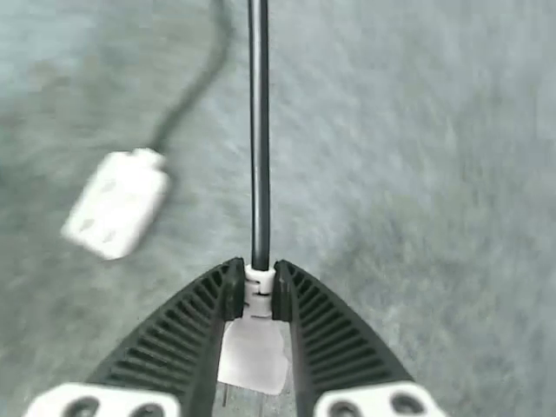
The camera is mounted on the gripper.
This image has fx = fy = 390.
<question>How far away from the viewer does pixel (171, 392) sit? Use centimetres.</question>
<answer>7.7cm</answer>
<question>How far away from the viewer does the white plug at (253, 352) sit? Use centimetres.</question>
<answer>12.7cm</answer>
<question>How far away from the viewer does pixel (466, 354) sit? Use centimetres.</question>
<answer>21.3cm</answer>
<question>How far away from the viewer does pixel (274, 153) sit? Use centimetres.</question>
<answer>21.7cm</answer>
<question>How far away from the viewer does pixel (29, 32) sit? Use centimetres.</question>
<answer>21.6cm</answer>
